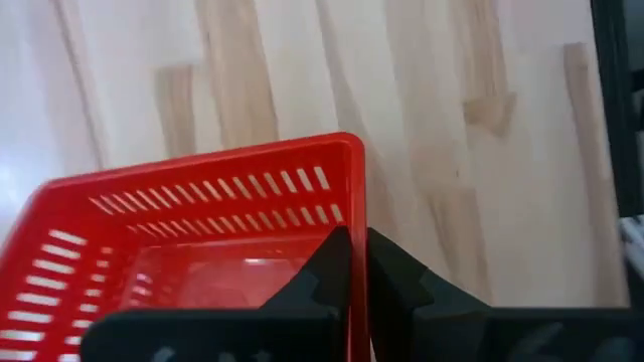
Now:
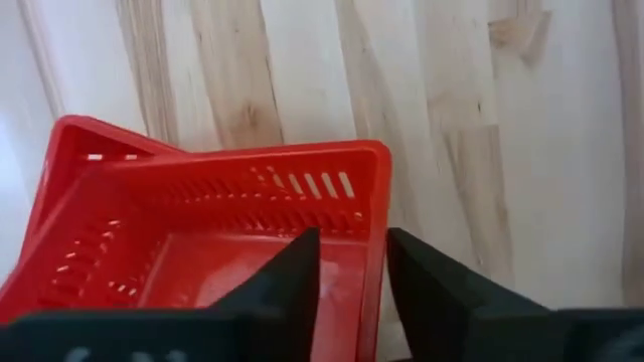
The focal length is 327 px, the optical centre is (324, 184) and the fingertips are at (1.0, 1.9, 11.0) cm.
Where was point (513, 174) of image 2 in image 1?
[491, 230]
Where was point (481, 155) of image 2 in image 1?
[461, 214]
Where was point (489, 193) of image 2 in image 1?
[470, 248]
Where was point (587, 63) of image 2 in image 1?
[550, 136]
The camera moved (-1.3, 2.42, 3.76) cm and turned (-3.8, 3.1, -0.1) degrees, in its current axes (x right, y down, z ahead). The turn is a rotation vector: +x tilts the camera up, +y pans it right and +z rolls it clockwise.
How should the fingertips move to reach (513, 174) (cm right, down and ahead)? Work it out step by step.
Same point in image 1: (491, 230)
Lens distortion: small
Corrected for the turn = (491, 230) rotated by (3.8, -3.1, 0.1) degrees = (468, 207)
Disparity in x = 468 - 513 = -45 px
Pixels from centre = 468 - 324 = 144 px
Depth = (focal length * move right - pixels from centre * move ahead) / disparity = (327 * (-1.3) - 144 * 3.76) / (-45) = (-425.1 - 541.44) / (-45) = -966.54 / (-45) = 21.5 cm
Right of the camera = (x - centre x) * depth / focal length = (513 - 324) * 21.5 / 327 = 12.4 cm
Down from the camera = (y - centre y) * depth / focal length = (174 - 184) * 21.5 / 327 = -0.7 cm
From the fingertips = (right, down, depth) - fingertips = (12.4, -0.7, 21.5) - (1.0, 1.9, 11.0) = (11.4, -2.6, 10.5) cm
Is that point where the fingertips would close? no
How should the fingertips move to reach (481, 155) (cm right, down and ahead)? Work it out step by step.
Same point in image 1: (461, 214)
Lens distortion: small
Corrected for the turn = (461, 214) rotated by (3.8, -3.1, 0.1) degrees = (440, 192)
Disparity in x = 440 - 481 = -41 px
Pixels from centre = 440 - 324 = 116 px
Depth = (focal length * move right - pixels from centre * move ahead) / disparity = (327 * (-1.3) - 116 * 3.76) / (-41) = (-425.1 - 436.16) / (-41) = -861.26 / (-41) = 21.0 cm
Right of the camera = (x - centre x) * depth / focal length = (481 - 324) * 21.0 / 327 = 10.1 cm
Down from the camera = (y - centre y) * depth / focal length = (155 - 184) * 21.0 / 327 = -1.9 cm
From the fingertips = (right, down, depth) - fingertips = (10.1, -1.9, 21.0) - (1.0, 1.9, 11.0) = (9.1, -3.8, 10.0) cm
Is that point where the fingertips would close? no
